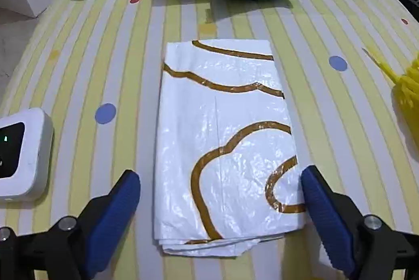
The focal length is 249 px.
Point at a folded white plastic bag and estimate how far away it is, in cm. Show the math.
Pixel: (224, 136)
Endpoints: (156, 148), (296, 148)
Apparent span = 296 - 156 = 140 px
Real span ≈ 7.2 cm
Distance = focal length × real span / apparent span = 249 × 7.2 / 140 = 12.8 cm
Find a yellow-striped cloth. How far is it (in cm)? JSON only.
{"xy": [341, 7], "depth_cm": 20.5}
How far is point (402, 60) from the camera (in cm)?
16.7
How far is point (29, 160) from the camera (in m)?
0.106
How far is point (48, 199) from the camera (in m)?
0.113
